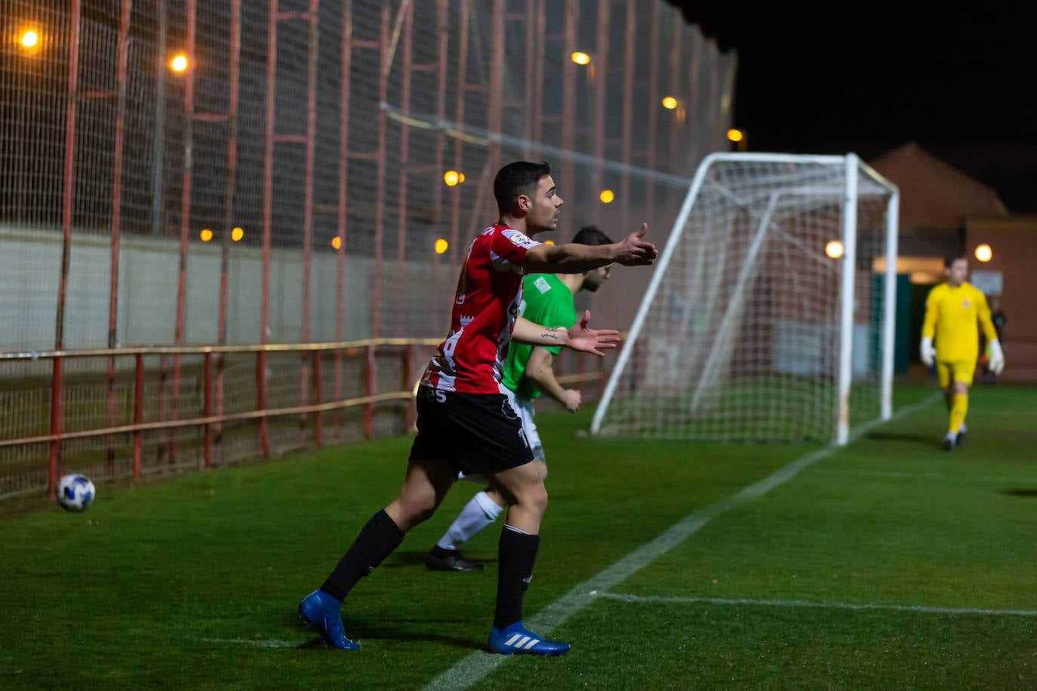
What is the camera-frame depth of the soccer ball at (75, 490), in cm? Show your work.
Edges: (56, 492), (95, 492)
Physical span parallel to the image plane ≈ 26.2 cm
Span in the image = 95 - 56 = 39 px
Focal length ≈ 2770 px
Depth = focal length * physical span / span in the image = 2770 * 26.2 / 39 = 1860.9 cm
